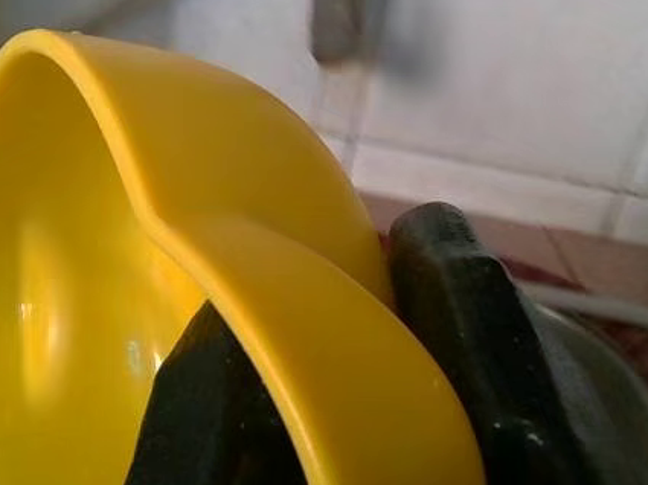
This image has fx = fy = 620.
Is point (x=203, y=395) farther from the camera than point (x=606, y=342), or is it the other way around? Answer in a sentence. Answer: In terms of distance to the camera, between point (x=203, y=395) and point (x=606, y=342) the larger belongs to point (x=606, y=342).
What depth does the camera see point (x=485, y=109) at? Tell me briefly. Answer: The camera is separated from point (x=485, y=109) by 42.3 cm.
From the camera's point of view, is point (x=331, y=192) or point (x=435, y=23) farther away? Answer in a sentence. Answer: Looking at point (x=435, y=23) and point (x=331, y=192), the one further back is point (x=435, y=23).
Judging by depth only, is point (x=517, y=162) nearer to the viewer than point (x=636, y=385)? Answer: Nope.
